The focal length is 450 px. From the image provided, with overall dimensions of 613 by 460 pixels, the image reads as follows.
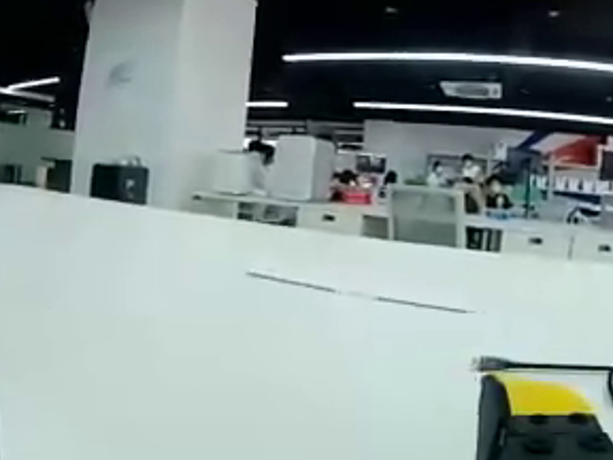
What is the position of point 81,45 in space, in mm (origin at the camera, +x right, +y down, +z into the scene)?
(-2135, -1769, 3675)

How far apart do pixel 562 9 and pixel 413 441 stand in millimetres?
4576

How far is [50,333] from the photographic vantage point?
0.984ft

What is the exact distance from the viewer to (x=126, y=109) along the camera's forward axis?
325.8 centimetres

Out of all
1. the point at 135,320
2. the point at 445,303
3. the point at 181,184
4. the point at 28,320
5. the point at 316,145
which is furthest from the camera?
the point at 181,184

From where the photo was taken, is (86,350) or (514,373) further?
(514,373)

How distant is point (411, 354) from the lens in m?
0.362

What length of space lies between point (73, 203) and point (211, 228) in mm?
569

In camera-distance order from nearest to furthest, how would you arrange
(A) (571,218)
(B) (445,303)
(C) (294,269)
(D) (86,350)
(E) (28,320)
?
1. (D) (86,350)
2. (E) (28,320)
3. (B) (445,303)
4. (C) (294,269)
5. (A) (571,218)

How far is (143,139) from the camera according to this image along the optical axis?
3.217 m

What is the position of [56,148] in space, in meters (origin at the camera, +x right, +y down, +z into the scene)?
(-2.864, -0.914, 4.539)

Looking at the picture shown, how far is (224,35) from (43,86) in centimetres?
244.1

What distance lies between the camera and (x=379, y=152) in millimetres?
5559

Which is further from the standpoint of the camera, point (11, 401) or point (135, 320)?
point (135, 320)

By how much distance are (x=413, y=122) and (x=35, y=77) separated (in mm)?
4663

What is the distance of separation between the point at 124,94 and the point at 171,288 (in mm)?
3271

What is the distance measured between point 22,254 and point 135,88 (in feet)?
10.132

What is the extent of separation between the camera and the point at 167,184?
3.184 m

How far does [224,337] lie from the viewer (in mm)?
363

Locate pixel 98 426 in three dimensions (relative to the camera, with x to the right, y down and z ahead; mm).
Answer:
(-101, 104, 197)

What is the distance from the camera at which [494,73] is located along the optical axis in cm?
498.5

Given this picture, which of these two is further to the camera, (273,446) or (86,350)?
(86,350)

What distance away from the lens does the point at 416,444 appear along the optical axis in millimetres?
222
